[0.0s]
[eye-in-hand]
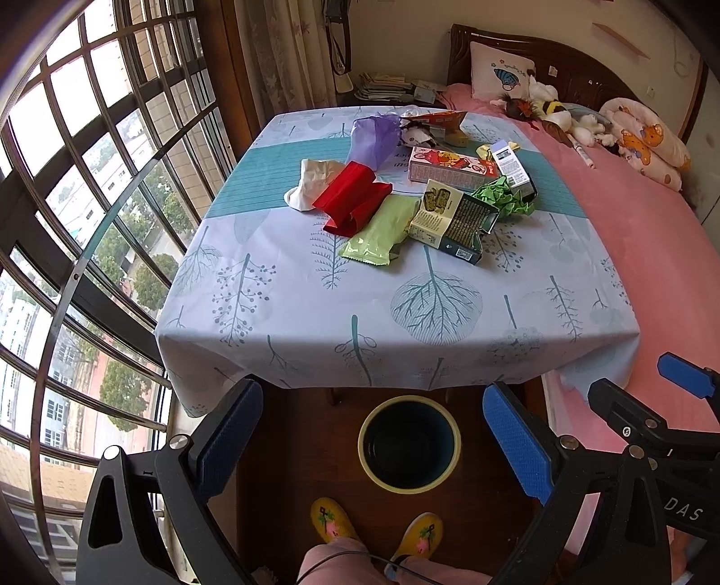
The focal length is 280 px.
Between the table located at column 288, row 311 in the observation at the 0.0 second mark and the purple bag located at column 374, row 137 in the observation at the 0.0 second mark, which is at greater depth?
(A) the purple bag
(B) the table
(A)
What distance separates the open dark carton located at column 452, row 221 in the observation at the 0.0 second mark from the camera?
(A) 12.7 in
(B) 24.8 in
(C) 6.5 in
(A)
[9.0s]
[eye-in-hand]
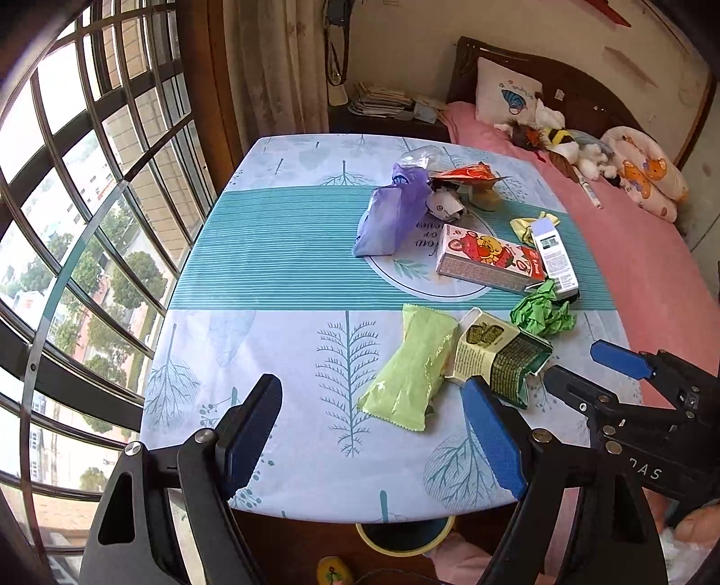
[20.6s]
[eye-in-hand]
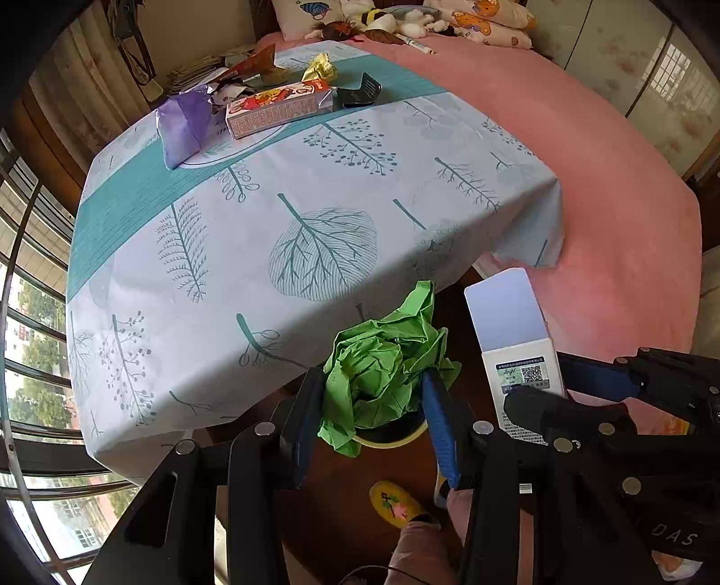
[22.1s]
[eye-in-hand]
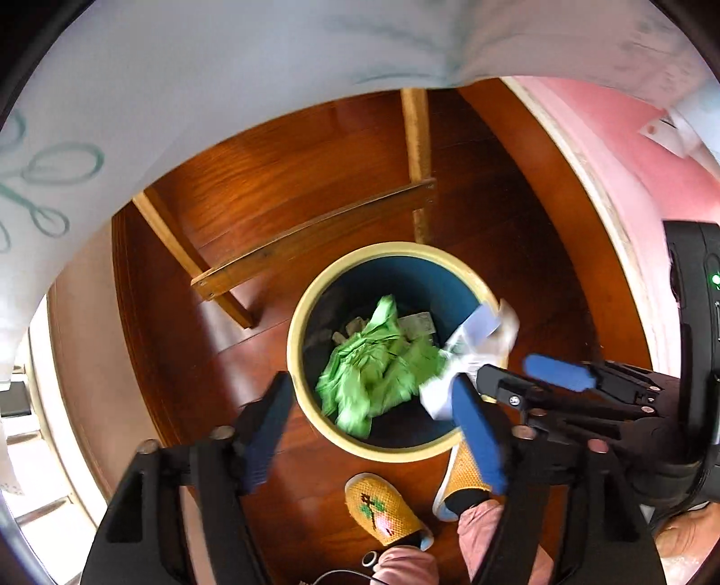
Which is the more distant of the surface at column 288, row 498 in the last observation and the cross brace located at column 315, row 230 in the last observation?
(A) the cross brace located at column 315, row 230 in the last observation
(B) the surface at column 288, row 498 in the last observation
(B)
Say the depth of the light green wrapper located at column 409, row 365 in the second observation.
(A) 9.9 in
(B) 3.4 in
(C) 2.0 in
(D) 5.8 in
(A)
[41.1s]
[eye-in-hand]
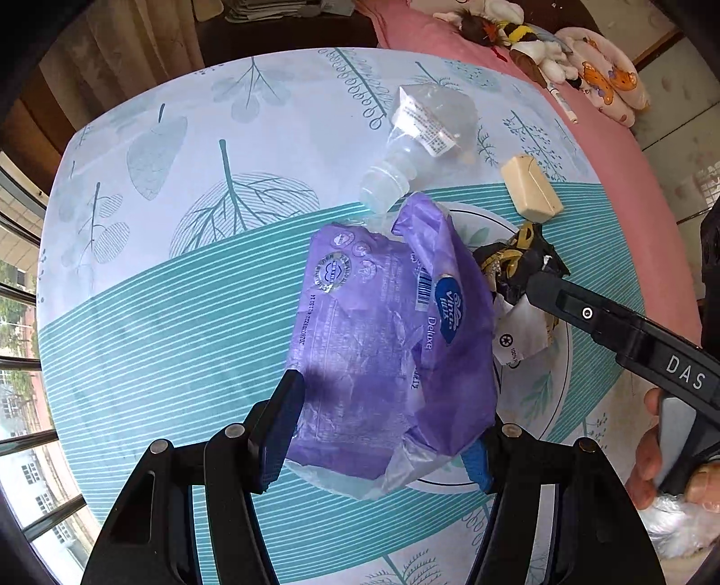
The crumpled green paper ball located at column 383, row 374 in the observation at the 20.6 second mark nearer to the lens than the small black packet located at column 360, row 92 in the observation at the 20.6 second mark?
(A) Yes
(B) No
(A)
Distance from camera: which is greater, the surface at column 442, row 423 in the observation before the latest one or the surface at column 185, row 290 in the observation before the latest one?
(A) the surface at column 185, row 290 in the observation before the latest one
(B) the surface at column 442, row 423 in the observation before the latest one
(A)
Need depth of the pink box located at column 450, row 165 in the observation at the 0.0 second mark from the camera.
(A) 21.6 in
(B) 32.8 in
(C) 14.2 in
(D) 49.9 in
(C)
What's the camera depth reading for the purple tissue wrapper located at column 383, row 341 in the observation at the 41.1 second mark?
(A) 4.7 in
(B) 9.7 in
(A)
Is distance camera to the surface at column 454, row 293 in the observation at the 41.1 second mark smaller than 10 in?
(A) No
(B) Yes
(B)
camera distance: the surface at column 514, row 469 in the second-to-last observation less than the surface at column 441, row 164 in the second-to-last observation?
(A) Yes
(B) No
(A)
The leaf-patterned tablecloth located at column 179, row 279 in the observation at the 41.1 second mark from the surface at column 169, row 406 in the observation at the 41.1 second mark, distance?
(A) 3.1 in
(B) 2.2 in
(A)
